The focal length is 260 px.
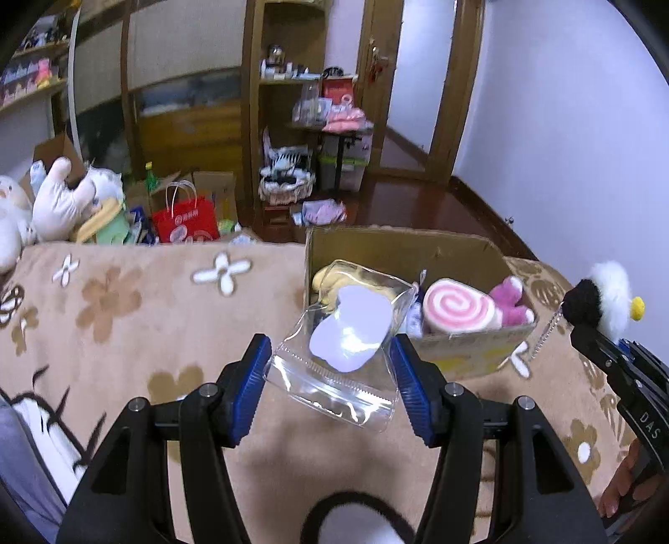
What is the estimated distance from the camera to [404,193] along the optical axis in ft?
5.703

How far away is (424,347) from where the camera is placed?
0.646 feet

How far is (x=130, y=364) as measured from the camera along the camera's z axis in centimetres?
23.9

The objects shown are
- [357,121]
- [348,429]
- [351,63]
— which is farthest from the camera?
[351,63]

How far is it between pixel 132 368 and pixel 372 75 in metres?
1.902

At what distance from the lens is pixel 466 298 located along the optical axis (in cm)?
22.3

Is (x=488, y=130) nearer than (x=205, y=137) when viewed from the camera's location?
No

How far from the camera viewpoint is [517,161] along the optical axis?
4.000ft

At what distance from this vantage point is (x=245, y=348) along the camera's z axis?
28.6cm

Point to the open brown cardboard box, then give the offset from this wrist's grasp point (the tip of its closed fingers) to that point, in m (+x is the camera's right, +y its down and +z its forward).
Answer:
(468, 356), offset (0.137, 0.048, 0.091)

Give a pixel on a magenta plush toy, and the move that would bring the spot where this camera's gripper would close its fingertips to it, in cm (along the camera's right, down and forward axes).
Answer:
[512, 299], offset (19.8, -0.6, 9.9)

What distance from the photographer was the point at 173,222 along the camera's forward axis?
30.19 inches

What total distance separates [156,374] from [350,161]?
1.440 meters

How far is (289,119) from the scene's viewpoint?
47.87 inches

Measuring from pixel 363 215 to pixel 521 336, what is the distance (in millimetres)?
1272

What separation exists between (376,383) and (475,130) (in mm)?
2193

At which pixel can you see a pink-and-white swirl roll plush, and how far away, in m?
[456, 312], 0.220 m

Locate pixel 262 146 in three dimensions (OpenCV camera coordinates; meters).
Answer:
(-0.352, -0.649, 1.177)

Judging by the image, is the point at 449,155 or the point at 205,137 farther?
the point at 449,155

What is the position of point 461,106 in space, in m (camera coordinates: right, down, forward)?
(1.018, -1.296, 1.508)
